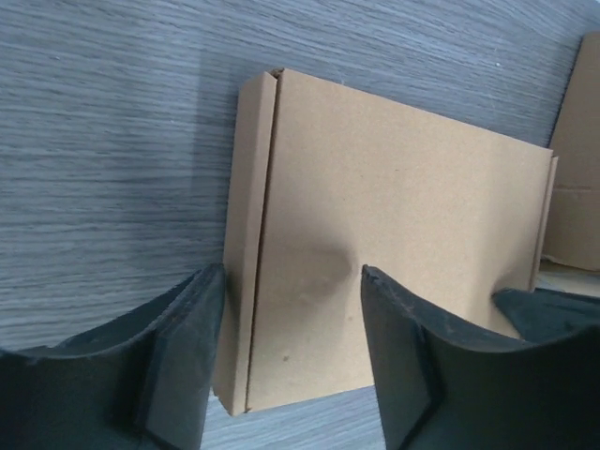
Is the point at (175, 427) or is the point at (17, 313) the farther one from the camera?
Answer:
The point at (17, 313).
Please tell me the depth of the point at (380, 325) as seen from the camera. Measure in inches.
Answer:
4.4 inches.
Length of the straight line joining the point at (357, 72) and the point at (17, 313)? Measure in inches.
Answer:
6.9 inches.
Where along the depth axis is the point at (472, 77), counting from the camera? Measure in inches.
Answer:
8.8 inches.
Compared with the point at (357, 72), is the point at (319, 369) closer to the camera?
Answer:
Yes.
Estimate depth: the point at (137, 379). Measure in inches.
Answer:
2.6 inches.
What is the distance between the point at (137, 379) and the point at (319, 369), measured point to point? Measure in inches.
Answer:
4.0 inches.
